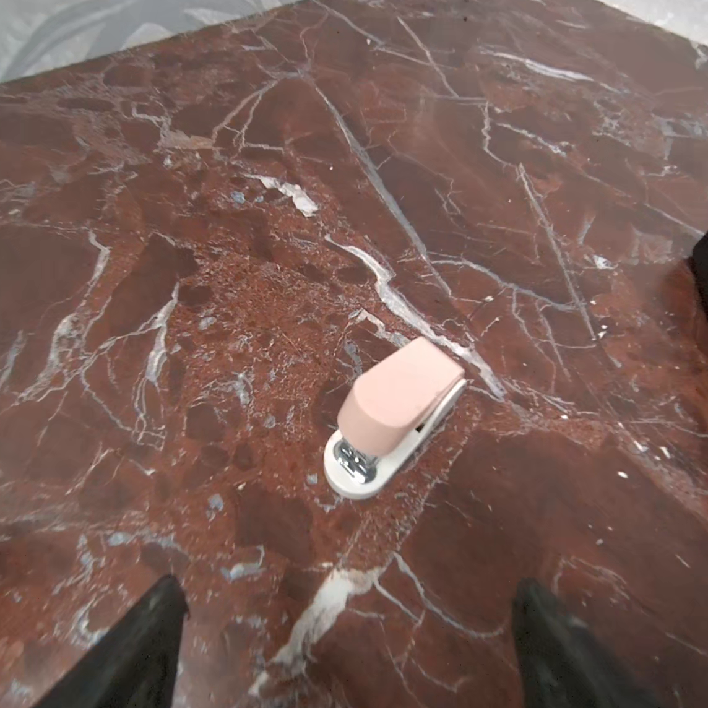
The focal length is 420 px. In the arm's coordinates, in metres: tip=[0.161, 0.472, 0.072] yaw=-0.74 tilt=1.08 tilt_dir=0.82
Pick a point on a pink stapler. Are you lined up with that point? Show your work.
Pink stapler: at (401, 398)
Going straight down, the gripper lands at: (334, 622)
Error right in the image ≈ 0.021 m
Error up in the image ≈ 0.056 m
Image right, in the arm's axes = (cos(yaw), sin(yaw)) = (cos(-0.74), sin(-0.74)) = (0.738, -0.674)
Image up, in the arm's axes = (-sin(yaw), cos(yaw)) = (0.674, 0.738)
Move = error right × image right + error up × image up = 0.021 × (0.738, -0.674) + 0.056 × (0.674, 0.738) = (0.053, 0.027) m
Goal = tip + move = (0.161, 0.472) + (0.053, 0.027) = (0.214, 0.499) m
Length of the move = √(0.053² + 0.027²) = 0.059 m
Lined up (within 0.02 m)? 0.059 ≥ 0.02, so no
